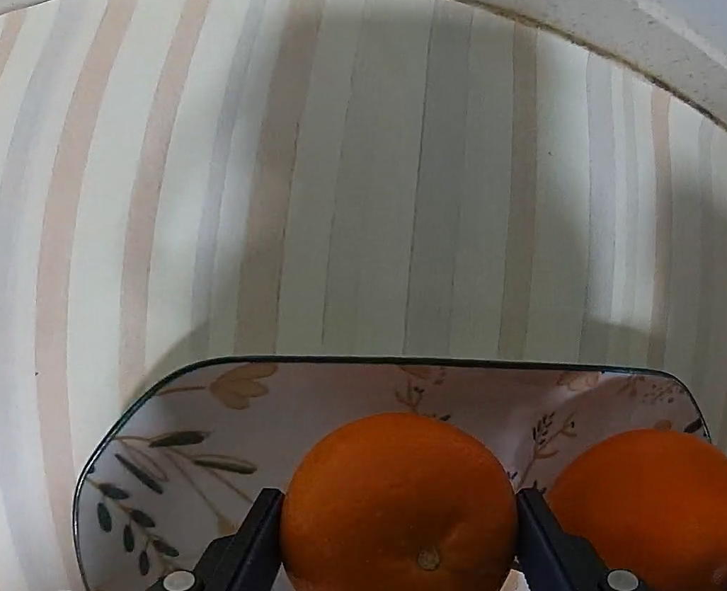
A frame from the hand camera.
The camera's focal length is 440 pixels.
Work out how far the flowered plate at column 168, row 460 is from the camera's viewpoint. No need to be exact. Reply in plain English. Seen from the camera, the flowered plate at column 168, row 460 lies at a depth of 5 inches.
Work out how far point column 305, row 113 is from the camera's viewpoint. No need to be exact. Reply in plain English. Seen from the camera, point column 305, row 113 lies at a depth of 6 inches.
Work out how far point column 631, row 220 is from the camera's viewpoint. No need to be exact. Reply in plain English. Seen from the camera, point column 631, row 220 lies at a depth of 7 inches.
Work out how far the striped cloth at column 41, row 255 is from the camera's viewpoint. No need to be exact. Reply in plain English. Seen from the camera, the striped cloth at column 41, row 255 lies at a depth of 5 inches.
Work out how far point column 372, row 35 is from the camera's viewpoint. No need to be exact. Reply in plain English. Seen from the camera, point column 372, row 35 lies at a depth of 6 inches.
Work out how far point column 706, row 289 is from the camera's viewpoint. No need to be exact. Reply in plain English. Seen from the camera, point column 706, row 289 lies at a depth of 7 inches.
